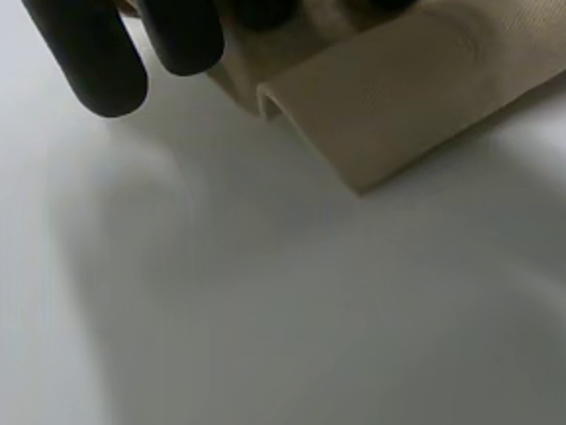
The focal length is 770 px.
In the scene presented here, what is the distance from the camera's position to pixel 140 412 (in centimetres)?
24.2

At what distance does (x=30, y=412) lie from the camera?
9.98 inches

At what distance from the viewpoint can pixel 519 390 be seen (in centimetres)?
21.1

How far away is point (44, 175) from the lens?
0.326 m

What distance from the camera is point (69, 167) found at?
32.5 cm

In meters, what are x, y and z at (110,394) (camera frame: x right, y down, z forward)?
(-0.053, 0.057, 0.249)

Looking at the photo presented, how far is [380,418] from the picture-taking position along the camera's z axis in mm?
218

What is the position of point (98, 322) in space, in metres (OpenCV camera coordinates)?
(-0.061, 0.037, 0.268)

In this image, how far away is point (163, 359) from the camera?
0.825ft

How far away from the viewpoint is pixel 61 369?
0.260m

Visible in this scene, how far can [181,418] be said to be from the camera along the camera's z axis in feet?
0.776

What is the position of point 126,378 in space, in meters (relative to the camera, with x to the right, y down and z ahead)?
(-0.049, 0.052, 0.251)
